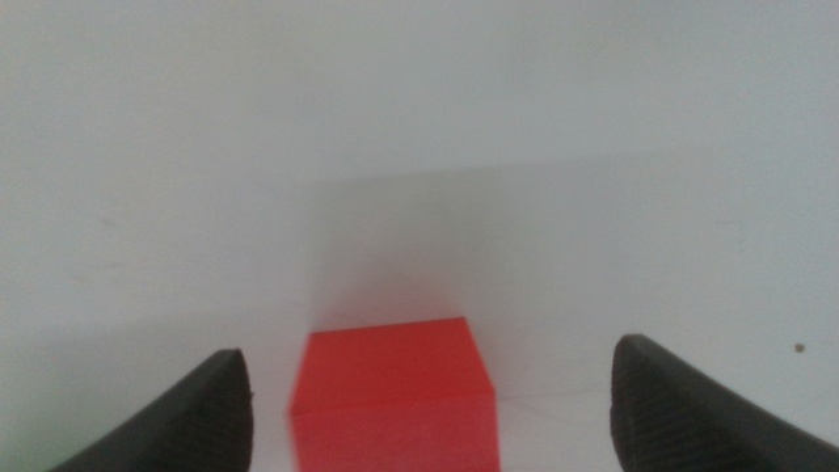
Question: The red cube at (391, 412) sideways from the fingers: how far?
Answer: left: 12 mm

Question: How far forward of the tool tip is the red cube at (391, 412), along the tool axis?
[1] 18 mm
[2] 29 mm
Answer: 1

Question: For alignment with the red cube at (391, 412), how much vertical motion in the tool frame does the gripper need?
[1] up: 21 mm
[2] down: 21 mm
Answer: 2

